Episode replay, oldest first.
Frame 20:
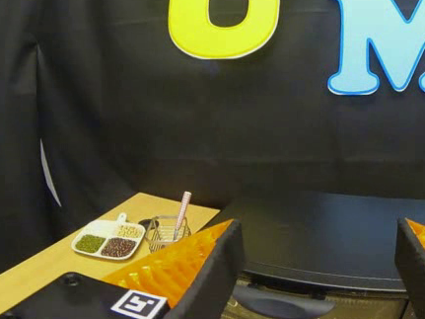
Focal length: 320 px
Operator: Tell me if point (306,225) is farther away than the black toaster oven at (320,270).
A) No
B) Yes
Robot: B
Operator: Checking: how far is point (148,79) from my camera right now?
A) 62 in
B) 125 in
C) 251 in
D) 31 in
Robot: D
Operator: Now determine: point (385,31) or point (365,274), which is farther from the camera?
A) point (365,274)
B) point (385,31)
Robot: B
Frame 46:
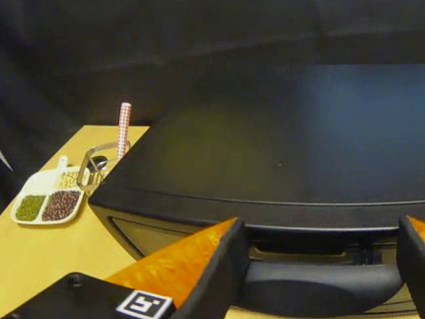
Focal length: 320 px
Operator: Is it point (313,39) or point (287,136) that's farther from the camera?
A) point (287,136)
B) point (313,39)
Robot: B
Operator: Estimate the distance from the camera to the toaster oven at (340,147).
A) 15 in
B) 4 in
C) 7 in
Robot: C
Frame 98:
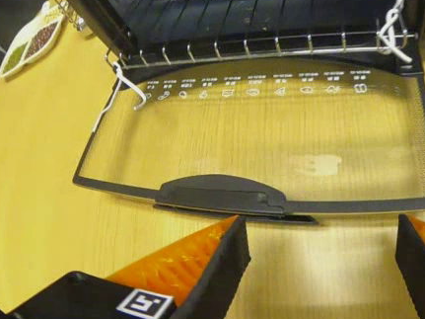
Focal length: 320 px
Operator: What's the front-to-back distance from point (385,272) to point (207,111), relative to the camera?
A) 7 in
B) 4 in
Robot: B
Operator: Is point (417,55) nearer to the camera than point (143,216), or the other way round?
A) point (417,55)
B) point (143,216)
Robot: A
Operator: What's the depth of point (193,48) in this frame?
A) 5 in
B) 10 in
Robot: B
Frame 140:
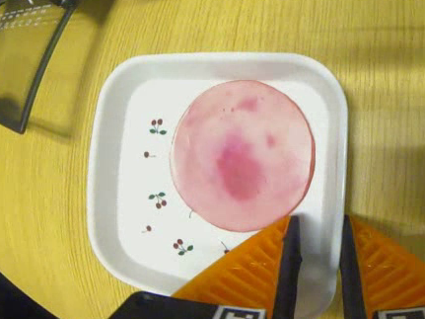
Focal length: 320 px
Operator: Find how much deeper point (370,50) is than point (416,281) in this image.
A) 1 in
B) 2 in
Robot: B
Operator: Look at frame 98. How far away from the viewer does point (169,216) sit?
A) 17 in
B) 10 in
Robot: B
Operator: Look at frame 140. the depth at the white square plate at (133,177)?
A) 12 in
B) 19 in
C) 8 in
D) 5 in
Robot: C
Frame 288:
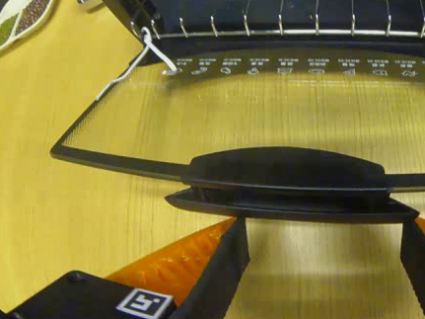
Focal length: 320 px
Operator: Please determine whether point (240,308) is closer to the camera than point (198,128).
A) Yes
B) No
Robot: A
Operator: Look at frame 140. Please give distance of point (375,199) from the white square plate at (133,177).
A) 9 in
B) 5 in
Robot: B
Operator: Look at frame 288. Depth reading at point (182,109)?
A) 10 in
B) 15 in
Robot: A
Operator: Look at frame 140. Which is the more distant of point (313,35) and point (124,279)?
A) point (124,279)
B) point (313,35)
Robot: A
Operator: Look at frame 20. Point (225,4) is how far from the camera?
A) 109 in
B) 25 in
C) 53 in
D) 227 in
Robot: B
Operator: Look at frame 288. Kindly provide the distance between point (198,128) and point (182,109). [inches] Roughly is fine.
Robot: 1 in
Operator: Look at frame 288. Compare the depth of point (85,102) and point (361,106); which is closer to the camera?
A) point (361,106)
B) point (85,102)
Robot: A
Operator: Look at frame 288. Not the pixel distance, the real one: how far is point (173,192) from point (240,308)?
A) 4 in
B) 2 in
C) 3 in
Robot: A
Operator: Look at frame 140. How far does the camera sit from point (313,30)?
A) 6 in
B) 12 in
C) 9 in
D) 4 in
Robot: A
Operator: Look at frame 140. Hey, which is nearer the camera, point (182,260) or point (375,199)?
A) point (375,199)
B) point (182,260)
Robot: A
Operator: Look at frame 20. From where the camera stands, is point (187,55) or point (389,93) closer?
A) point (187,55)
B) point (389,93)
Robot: B
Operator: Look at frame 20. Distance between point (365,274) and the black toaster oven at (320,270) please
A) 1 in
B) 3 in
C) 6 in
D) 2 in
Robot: D
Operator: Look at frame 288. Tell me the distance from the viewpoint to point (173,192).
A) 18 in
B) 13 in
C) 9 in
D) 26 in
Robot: C
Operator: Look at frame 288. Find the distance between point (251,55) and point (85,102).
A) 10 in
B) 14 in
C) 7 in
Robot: C
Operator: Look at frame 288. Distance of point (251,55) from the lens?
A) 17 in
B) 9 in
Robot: B
